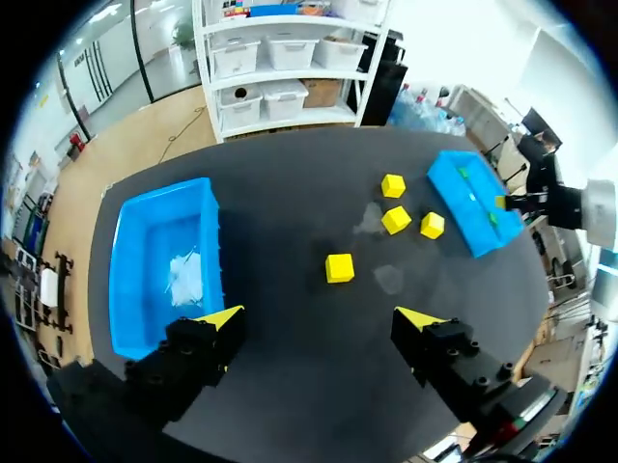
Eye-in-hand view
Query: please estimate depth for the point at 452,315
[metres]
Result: Approximately 0.267 metres.
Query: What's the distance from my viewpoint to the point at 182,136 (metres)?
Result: It's about 1.356 metres away.
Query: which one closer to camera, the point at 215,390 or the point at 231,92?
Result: The point at 215,390, it seems.
